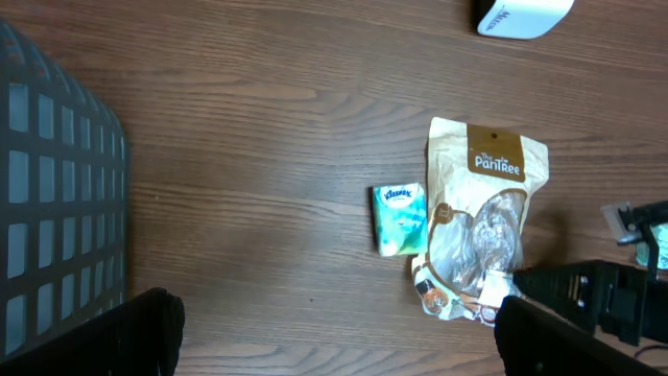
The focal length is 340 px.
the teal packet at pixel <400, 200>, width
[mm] Maybe 53 mm.
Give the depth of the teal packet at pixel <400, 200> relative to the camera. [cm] About 35.6 cm.
